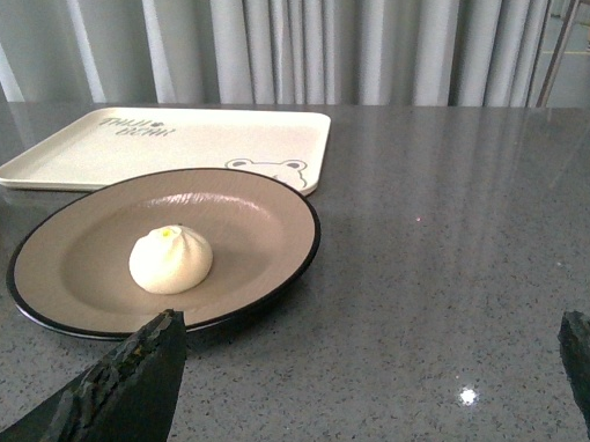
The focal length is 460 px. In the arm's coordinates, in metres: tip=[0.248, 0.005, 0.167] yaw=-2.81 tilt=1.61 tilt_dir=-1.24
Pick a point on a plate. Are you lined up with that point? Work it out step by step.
Plate: pixel (82, 273)
Where the gripper would land if it went straight down: below the picture
Gap right in the picture ≈ -0.191 m
Gap up in the picture ≈ 0.201 m
Picture right, in the arm's axes = (cos(yaw), sin(yaw)) = (cos(-2.81), sin(-2.81)) = (-0.946, -0.326)
Picture up, in the arm's axes = (-sin(yaw), cos(yaw)) = (0.326, -0.946)
Move = gap right × picture right + gap up × picture up = -0.191 × (-0.946, -0.326) + 0.201 × (0.326, -0.946) = (0.246, -0.128) m
Goal = tip + move = (0.248, 0.005) + (0.246, -0.128) = (0.494, -0.123) m
Length of the move = √(0.246² + (-0.128)²) = 0.277 m
Lined up (within 0.02 m)? 0.277 ≥ 0.02, so no
